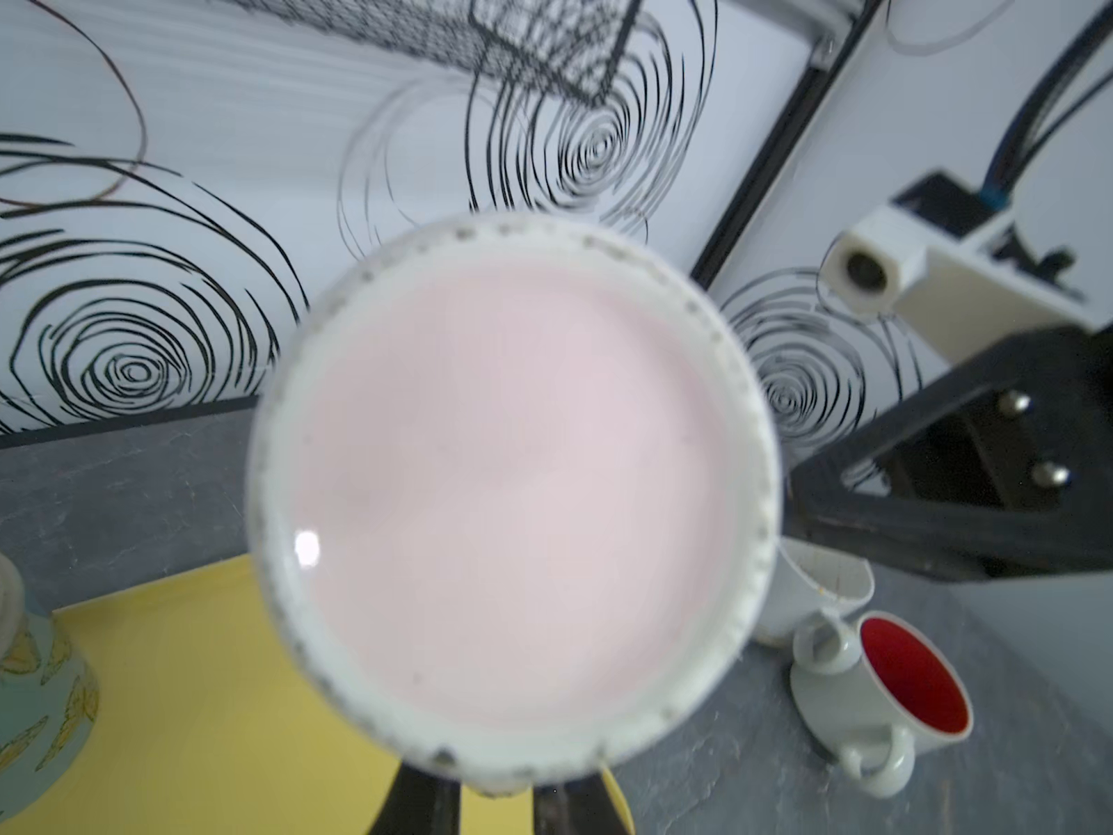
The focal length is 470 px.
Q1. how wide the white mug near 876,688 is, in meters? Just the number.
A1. 0.114

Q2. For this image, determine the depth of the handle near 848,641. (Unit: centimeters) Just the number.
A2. 33.9

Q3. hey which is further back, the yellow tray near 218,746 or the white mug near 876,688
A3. white mug

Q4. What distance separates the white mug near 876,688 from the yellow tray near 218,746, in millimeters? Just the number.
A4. 432

